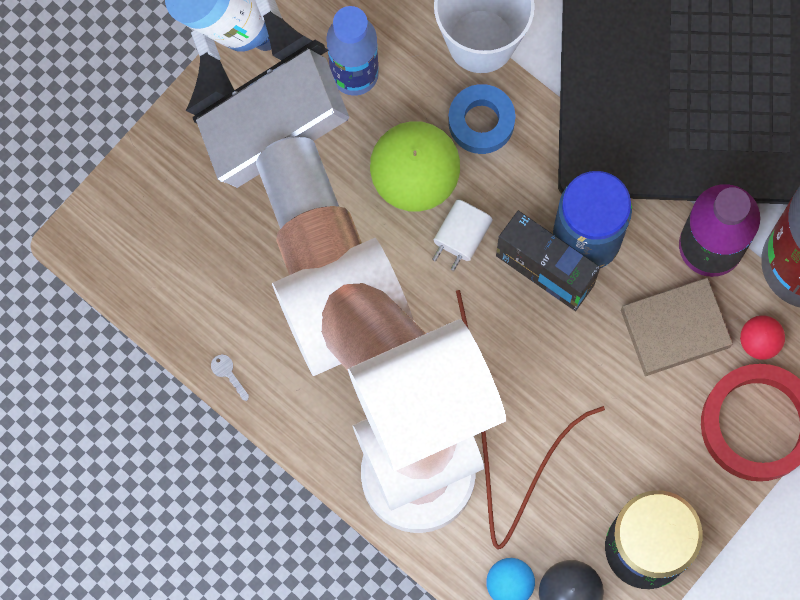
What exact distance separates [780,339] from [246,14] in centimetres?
58.3

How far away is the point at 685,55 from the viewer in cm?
208.1

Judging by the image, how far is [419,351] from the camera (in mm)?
1507

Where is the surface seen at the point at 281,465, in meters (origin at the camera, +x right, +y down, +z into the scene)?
(-0.106, 0.148, 2.013)

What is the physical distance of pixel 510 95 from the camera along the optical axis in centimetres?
208.7

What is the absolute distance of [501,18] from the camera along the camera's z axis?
6.888 ft

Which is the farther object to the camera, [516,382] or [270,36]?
[516,382]

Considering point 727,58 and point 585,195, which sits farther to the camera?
point 727,58

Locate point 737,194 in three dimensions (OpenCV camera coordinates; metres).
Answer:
(0.288, -0.090, 1.917)

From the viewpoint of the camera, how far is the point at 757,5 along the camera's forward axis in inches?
82.31

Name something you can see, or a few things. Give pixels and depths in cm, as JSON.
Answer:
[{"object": "can", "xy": [653, 539], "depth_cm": 188.6}, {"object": "box", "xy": [547, 260], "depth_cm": 197.4}]

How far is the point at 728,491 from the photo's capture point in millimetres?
2005

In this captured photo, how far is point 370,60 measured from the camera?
2.01 meters

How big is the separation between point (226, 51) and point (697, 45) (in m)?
0.44

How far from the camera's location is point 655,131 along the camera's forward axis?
206.6 centimetres

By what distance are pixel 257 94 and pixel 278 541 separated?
1.02 metres

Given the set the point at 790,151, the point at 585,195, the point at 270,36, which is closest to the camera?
the point at 270,36

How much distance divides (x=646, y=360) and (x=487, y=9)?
14.35 inches
